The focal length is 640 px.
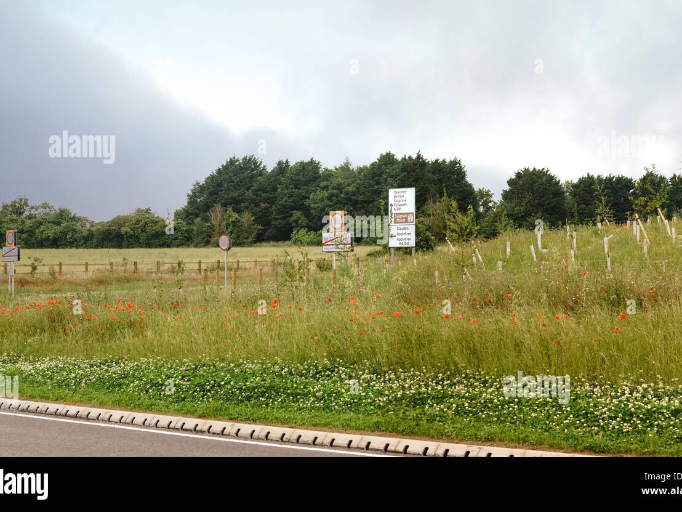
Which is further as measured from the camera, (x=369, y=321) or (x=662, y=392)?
(x=369, y=321)

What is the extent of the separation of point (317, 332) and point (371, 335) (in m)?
1.47

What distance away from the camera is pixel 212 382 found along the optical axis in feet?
36.9

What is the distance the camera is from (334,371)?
1143 centimetres

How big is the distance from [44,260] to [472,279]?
187ft

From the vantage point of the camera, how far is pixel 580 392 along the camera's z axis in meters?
9.16

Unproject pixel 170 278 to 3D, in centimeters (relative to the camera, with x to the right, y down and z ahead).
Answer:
(-1255, 168, 4717)

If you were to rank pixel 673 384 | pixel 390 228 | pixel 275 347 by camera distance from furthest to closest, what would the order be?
pixel 390 228 > pixel 275 347 > pixel 673 384

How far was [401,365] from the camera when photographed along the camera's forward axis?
11.1 meters

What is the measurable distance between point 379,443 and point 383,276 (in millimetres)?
15683

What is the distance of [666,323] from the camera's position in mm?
11032

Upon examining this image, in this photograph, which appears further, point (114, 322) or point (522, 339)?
point (114, 322)

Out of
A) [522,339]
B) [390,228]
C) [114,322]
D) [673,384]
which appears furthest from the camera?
[390,228]

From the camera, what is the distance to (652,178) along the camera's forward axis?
3707 cm

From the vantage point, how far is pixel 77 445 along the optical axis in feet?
27.3

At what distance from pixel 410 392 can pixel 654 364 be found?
12.2 ft

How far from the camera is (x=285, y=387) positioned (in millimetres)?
10609

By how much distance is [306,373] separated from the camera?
11.4 meters

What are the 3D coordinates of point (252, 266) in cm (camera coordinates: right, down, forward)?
(-817, 96, 5882)

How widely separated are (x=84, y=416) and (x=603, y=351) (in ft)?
27.3

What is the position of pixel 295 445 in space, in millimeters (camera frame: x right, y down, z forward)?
(-583, 2447, 8242)

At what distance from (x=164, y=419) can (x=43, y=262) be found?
56.9 m
